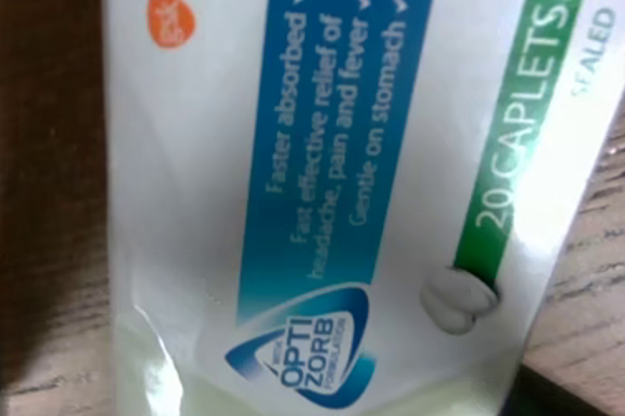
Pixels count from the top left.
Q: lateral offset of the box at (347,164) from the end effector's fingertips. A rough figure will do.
12 millimetres right

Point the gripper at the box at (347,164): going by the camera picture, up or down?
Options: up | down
up

